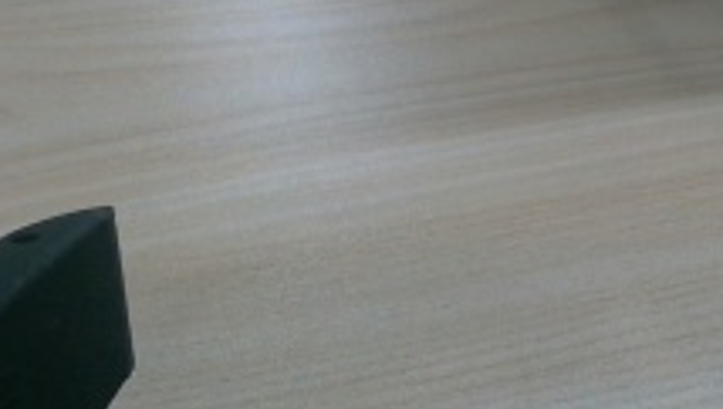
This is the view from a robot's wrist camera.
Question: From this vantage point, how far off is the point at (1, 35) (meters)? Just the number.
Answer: 0.198

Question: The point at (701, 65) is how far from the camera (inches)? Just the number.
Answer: 7.4

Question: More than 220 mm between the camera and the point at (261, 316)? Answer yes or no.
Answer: No.

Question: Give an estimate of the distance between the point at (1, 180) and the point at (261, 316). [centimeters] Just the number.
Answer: 6.9

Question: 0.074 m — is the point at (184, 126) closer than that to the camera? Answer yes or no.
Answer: No.

